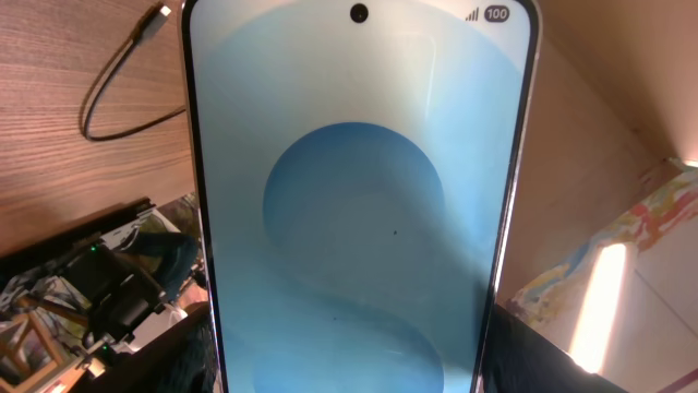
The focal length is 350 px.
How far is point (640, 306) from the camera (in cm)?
198.5
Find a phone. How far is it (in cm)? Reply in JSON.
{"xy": [357, 97], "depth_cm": 7.5}
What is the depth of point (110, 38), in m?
0.274
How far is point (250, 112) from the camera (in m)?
0.076
